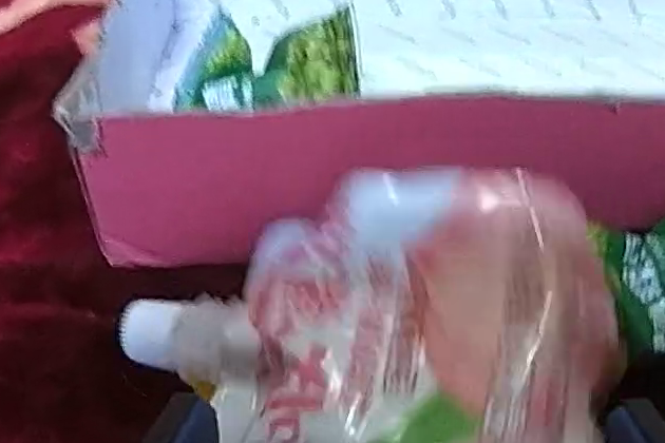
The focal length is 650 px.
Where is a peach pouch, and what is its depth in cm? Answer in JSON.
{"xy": [436, 326], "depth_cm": 11.0}
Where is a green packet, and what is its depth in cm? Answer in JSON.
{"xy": [314, 59], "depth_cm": 18.1}
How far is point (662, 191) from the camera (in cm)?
17.5
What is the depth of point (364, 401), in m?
0.11
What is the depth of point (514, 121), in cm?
15.0
